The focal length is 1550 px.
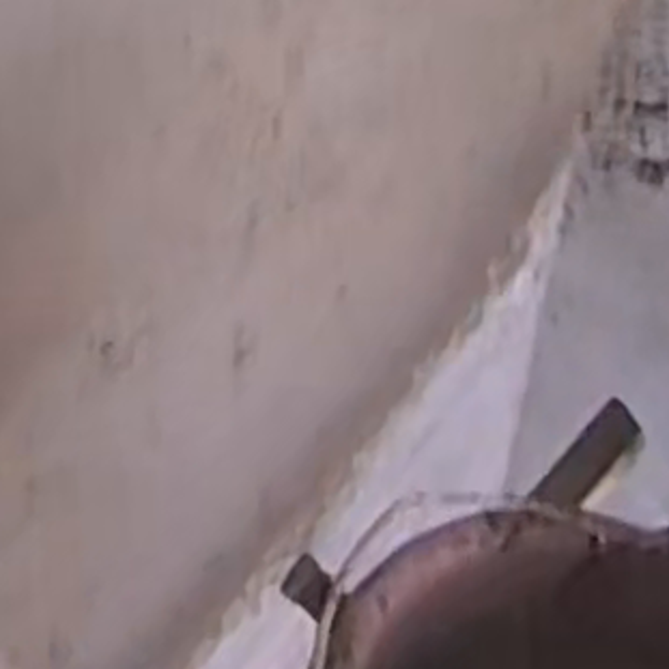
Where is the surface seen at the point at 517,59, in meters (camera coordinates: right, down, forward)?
(0.134, -0.200, 1.144)

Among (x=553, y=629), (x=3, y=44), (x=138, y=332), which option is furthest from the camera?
(x=138, y=332)

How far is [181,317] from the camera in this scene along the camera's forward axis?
0.894 meters

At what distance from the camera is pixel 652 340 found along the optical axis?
5.784 feet

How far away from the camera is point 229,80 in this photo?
756 millimetres

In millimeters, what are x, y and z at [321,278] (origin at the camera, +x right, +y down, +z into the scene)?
(-9, -38, 1074)

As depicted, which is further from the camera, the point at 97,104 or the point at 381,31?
the point at 381,31

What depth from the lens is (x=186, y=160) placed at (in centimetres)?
77.1

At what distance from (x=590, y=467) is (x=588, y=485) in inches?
0.72

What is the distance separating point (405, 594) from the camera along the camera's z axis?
686 mm

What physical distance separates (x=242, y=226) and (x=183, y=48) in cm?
20.4

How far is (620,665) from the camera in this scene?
0.741m

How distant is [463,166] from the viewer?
119.5 cm

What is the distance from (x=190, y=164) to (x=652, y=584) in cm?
30.4

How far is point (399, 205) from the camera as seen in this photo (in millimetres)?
1130

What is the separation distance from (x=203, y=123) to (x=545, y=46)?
50.3cm

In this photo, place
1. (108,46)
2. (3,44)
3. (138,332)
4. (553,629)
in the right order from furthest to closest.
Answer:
(138,332) → (553,629) → (108,46) → (3,44)

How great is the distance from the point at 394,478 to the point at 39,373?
0.999 metres

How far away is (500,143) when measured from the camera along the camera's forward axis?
1.253 meters

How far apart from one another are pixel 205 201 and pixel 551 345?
49.14 inches

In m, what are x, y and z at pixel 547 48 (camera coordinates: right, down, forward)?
(0.163, -0.217, 1.198)
